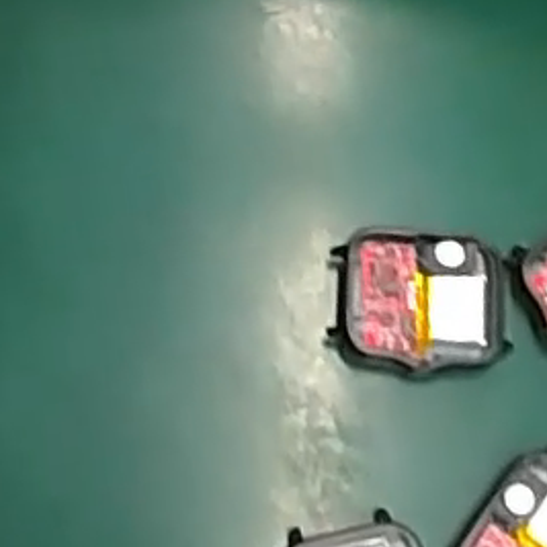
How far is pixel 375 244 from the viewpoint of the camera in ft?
1.041

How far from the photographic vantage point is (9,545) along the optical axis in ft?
0.992

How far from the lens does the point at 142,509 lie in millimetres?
306

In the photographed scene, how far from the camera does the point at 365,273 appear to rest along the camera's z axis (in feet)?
1.035

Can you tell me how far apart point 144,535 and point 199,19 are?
15.1cm

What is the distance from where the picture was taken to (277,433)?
0.311 meters

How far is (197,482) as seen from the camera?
308 mm

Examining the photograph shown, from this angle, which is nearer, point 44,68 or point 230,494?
point 230,494

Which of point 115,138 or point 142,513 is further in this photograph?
point 115,138

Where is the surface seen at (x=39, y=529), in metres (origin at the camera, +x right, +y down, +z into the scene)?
(-0.061, 0.067, 0.304)

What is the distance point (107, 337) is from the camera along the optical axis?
0.321 metres

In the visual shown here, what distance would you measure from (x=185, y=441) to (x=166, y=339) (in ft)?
0.095

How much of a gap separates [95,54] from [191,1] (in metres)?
0.034

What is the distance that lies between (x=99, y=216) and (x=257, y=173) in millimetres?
47

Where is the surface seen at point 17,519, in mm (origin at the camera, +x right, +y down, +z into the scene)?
(-67, 64, 304)

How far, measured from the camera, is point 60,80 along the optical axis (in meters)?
0.339

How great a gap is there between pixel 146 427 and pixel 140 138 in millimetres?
84

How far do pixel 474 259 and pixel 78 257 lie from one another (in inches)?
4.37

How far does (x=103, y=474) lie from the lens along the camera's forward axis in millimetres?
309

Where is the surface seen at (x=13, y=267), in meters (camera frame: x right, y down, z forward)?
(-0.074, -0.002, 0.326)
